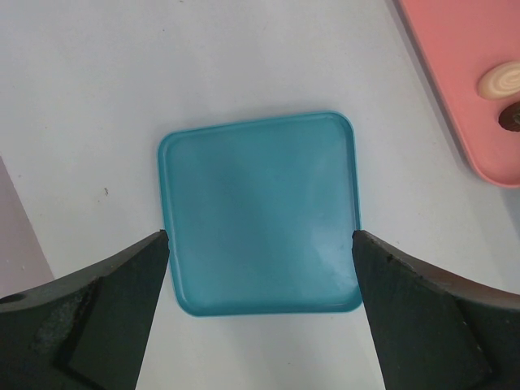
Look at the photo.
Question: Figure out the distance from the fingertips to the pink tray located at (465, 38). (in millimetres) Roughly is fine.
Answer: Roughly 250 mm

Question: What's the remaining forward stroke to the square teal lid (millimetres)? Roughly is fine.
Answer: Roughly 113 mm

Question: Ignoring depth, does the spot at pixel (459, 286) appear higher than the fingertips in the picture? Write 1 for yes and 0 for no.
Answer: 0

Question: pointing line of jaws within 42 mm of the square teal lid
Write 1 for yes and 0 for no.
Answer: 0

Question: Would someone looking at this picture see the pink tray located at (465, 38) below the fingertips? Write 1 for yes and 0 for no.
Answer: 0

